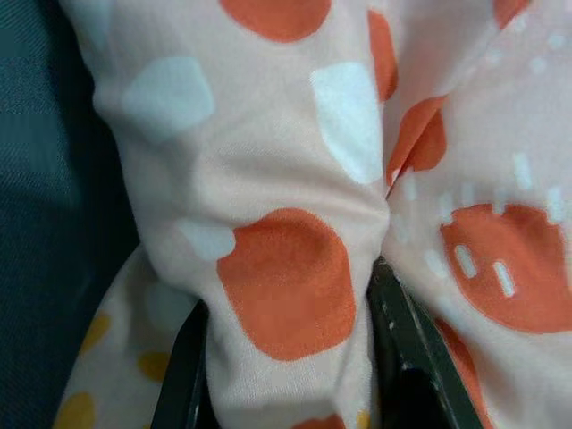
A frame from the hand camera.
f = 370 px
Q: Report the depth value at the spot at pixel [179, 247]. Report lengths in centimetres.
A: 6.8 cm from the camera.
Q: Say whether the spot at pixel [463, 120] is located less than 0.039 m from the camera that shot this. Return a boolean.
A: False
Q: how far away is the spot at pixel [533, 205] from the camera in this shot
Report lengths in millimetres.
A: Roughly 89 mm from the viewpoint.
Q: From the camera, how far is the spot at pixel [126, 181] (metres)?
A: Depth: 0.072 m.
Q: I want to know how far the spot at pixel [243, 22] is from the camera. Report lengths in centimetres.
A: About 6.2 cm from the camera.
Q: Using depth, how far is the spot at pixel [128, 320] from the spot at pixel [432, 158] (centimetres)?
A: It's about 8.5 cm.
